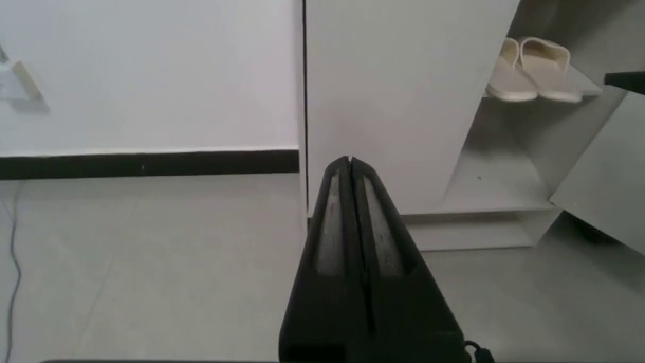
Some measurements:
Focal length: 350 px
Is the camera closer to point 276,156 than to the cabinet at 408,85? nope
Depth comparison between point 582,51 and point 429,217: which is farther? point 429,217
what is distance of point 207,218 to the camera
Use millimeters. 663
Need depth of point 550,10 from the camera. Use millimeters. 547
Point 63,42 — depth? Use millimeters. 538
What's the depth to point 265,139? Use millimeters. 695
